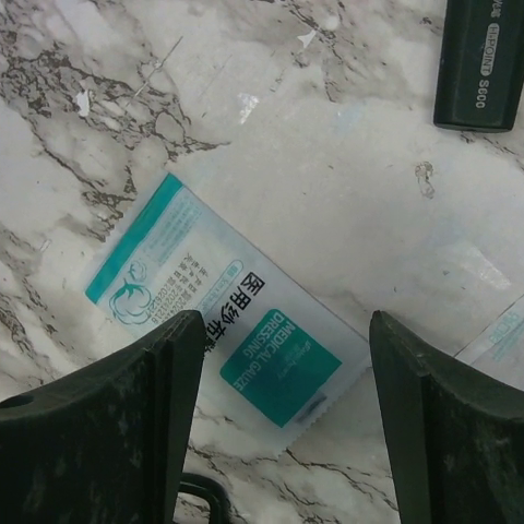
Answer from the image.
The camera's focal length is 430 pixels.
The gap between the jaw tips and the teal-printed plaster packet at pixel (x=284, y=357) is about 0.017 meters.
